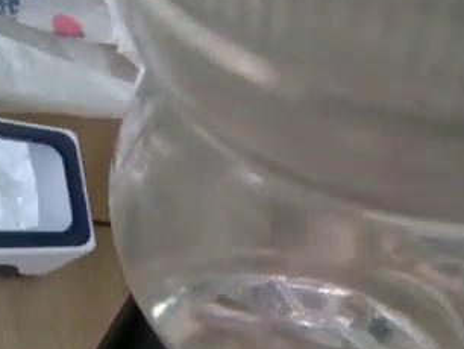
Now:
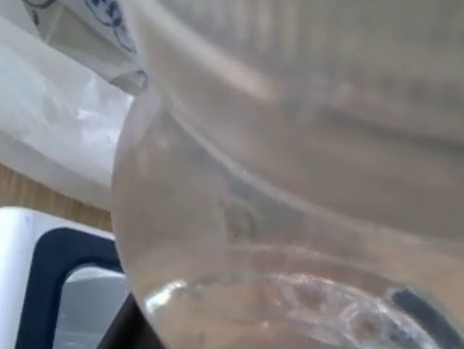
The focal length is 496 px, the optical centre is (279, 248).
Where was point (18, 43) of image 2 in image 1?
out of view
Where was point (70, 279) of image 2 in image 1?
out of view
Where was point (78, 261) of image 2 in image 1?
out of view
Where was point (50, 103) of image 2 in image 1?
out of view
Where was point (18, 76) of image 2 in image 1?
out of view
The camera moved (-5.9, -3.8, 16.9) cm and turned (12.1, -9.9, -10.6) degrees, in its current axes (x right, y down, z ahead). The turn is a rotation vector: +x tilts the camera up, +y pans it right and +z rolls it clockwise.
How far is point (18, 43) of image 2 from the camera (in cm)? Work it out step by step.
Match in image 1: out of view, so can't triangulate
Estimated depth ≈ 17.2 cm
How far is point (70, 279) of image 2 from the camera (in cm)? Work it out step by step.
Match in image 1: out of view, so can't triangulate
Estimated depth ≈ 17.3 cm
